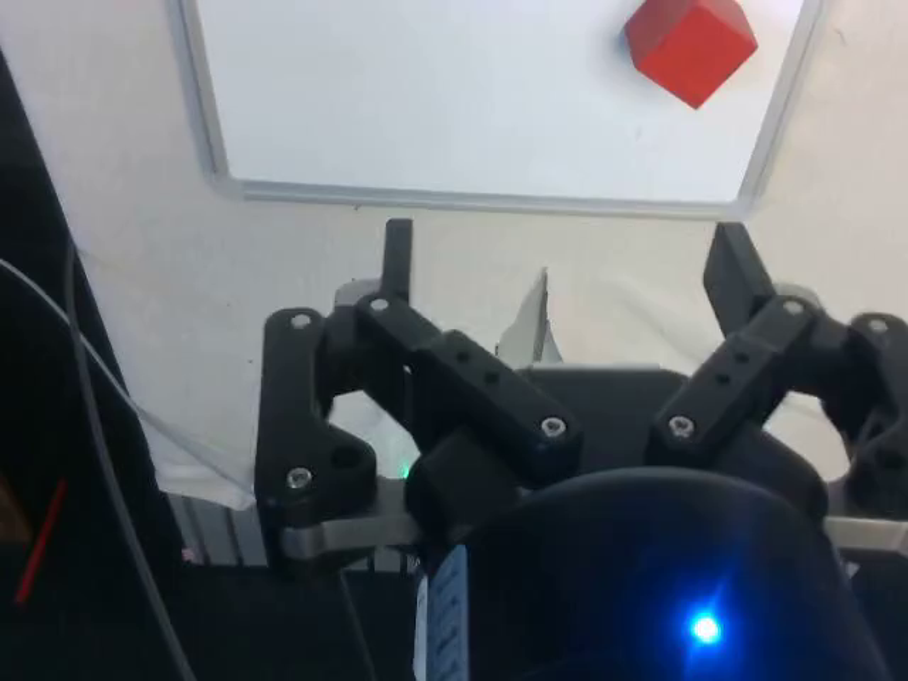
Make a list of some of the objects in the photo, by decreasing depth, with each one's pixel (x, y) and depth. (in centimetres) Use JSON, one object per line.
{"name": "white whiteboard", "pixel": [502, 104], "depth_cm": 57.3}
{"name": "red cube", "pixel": [690, 48], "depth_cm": 48.2}

